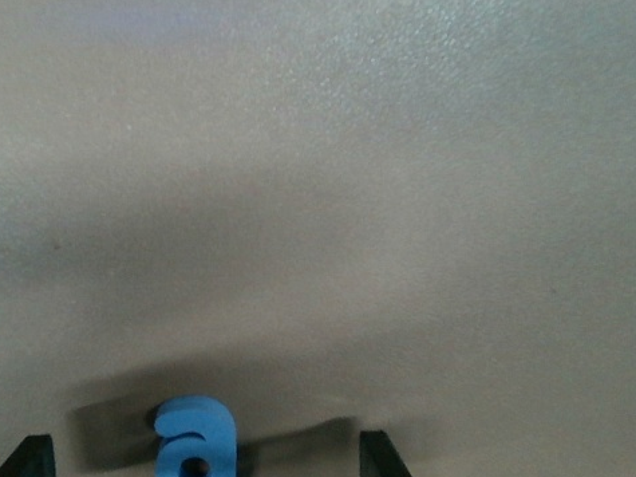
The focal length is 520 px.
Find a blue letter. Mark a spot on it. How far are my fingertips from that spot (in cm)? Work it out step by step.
Where the fingertips would meet: at (208, 440), depth ≈ 16.4 cm
Blue letter: at (196, 462), depth ≈ 15.6 cm
Forward = object depth - fingertip depth = 15.6 - 16.4 = -0.8 cm
Right of the fingertips ≈ -0.3 cm
Down from the fingertips ≈ 0.4 cm
Straight-line distance = sqrt(forward^2 + right^2 + down^2) = sqrt((-0.8)^2 + (-0.3)^2 + 0.4^2) = 0.9 cm
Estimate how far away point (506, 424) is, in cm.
15.5
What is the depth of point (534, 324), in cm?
14.9
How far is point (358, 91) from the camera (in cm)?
13.6
